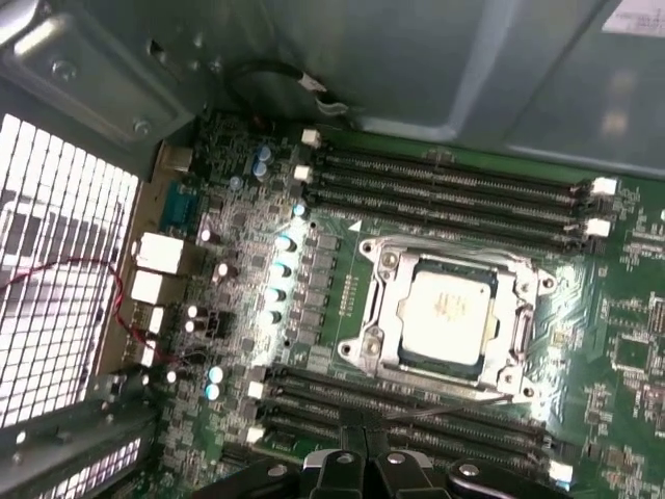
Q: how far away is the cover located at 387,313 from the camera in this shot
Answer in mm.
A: About 214 millimetres.
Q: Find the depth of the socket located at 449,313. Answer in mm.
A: About 208 millimetres.
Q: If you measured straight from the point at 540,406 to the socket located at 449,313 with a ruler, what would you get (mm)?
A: About 66 millimetres.
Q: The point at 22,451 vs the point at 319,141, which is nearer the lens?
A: The point at 22,451.
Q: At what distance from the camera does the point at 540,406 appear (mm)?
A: About 205 millimetres.
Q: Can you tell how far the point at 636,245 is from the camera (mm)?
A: About 207 millimetres.
